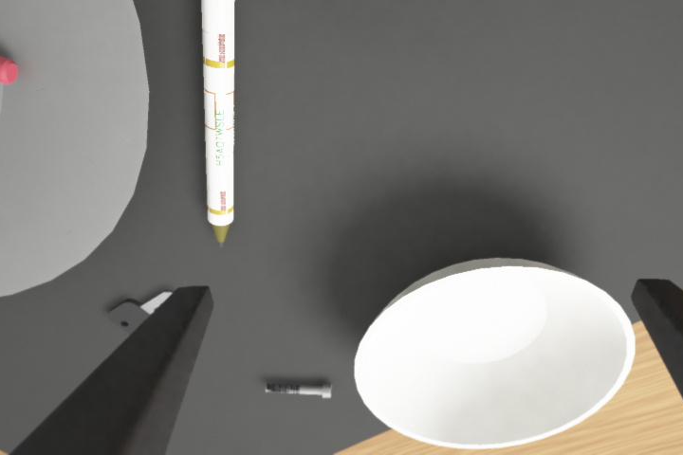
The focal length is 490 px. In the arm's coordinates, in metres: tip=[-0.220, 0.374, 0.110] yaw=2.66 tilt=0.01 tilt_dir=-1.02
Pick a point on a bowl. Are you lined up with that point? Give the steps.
Bowl: pixel (493, 354)
Where the gripper would land: (407, 140)
Offset right in the picture ≈ 0.047 m
Offset up in the picture ≈ -0.122 m
Picture right, in the arm's axes = (cos(yaw), sin(yaw)) = (cos(2.66), sin(2.66)) = (-0.886, 0.463)
Picture up, in the arm's axes = (-sin(yaw), cos(yaw)) = (-0.463, -0.886)
Move = offset right · picture right + offset up · picture up = 0.047 · (-0.886, 0.463) + (-0.122) · (-0.463, -0.886) = (0.015, 0.130) m
New position = tip + move = (-0.220, 0.374) + (0.015, 0.130) = (-0.205, 0.504) m
Length of the move = √(0.015² + 0.130²) = 0.131 m
Lined up (within 0.02 m)? 0.131 ≥ 0.02, so no
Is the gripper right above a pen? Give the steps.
Pen: pixel (219, 111)
Where the gripper would land: (407, 140)
Offset right in the picture ≈ -0.069 m
Offset up in the picture ≈ 0.017 m
Picture right, in the arm's axes = (cos(yaw), sin(yaw)) = (cos(2.66), sin(2.66)) = (-0.886, 0.463)
Picture up, in the arm's axes = (-sin(yaw), cos(yaw)) = (-0.463, -0.886)
Move = offset right · picture right + offset up · picture up = -0.069 · (-0.886, 0.463) + 0.017 · (-0.463, -0.886) = (0.053, -0.047) m
New position = tip + move = (-0.220, 0.374) + (0.053, -0.047) = (-0.167, 0.327) m
Length of the move = √(0.053² + (-0.047)²) = 0.071 m
Lined up (within 0.02 m)? 0.071 ≥ 0.02, so no
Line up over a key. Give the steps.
Key: pixel (135, 311)
Where the gripper would land: (407, 140)
Offset right in the picture ≈ -0.134 m
Offset up in the picture ≈ -0.088 m
Picture right, in the arm's axes = (cos(yaw), sin(yaw)) = (cos(2.66), sin(2.66)) = (-0.886, 0.463)
Picture up, in the arm's axes = (-sin(yaw), cos(yaw)) = (-0.463, -0.886)
Move = offset right · picture right + offset up · picture up = -0.134 · (-0.886, 0.463) + (-0.088) · (-0.463, -0.886) = (0.159, 0.016) m
New position = tip + move = (-0.220, 0.374) + (0.159, 0.016) = (-0.061, 0.390) m
Length of the move = √(0.159² + 0.016²) = 0.160 m
Lined up to begin with (within 0.02 m)? 0.160 ≥ 0.02, so no
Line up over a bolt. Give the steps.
Bolt: pixel (301, 389)
Where the gripper would land: (407, 140)
Offset right in the picture ≈ -0.058 m
Offset up in the picture ≈ -0.148 m
Picture right, in the arm's axes = (cos(yaw), sin(yaw)) = (cos(2.66), sin(2.66)) = (-0.886, 0.463)
Picture up, in the arm's axes = (-sin(yaw), cos(yaw)) = (-0.463, -0.886)
Move = offset right · picture right + offset up · picture up = -0.058 · (-0.886, 0.463) + (-0.148) · (-0.463, -0.886) = (0.120, 0.104) m
New position = tip + move = (-0.220, 0.374) + (0.120, 0.104) = (-0.100, 0.478) m
Length of the move = √(0.120² + 0.104²) = 0.159 m
Lined up to begin with (within 0.02 m)? 0.159 ≥ 0.02, so no
